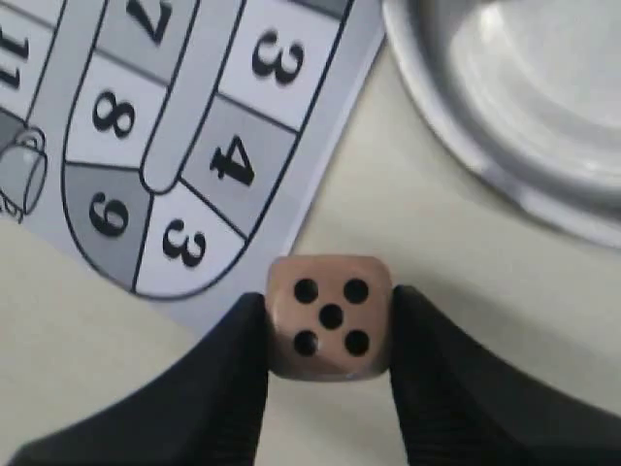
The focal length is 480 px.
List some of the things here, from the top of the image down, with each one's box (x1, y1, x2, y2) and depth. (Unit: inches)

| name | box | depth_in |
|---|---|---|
| silver metal plate | [383, 0, 621, 248] | 6.9 |
| paper number board | [0, 0, 382, 331] | 8.6 |

